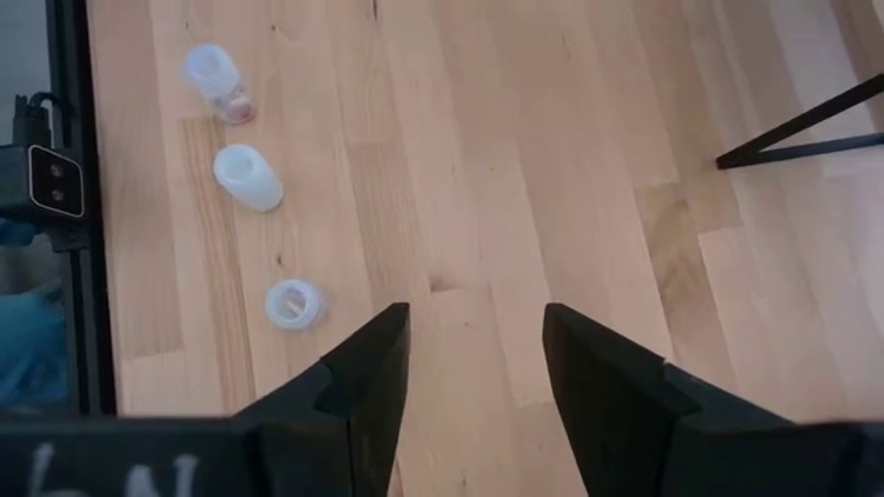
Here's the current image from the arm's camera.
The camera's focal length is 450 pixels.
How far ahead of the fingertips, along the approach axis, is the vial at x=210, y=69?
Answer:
23.3 centimetres
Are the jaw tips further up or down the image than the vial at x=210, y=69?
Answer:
down
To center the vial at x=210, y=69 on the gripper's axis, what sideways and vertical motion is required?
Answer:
left: 16.9 centimetres, up: 6.3 centimetres
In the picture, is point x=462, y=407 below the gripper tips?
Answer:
yes
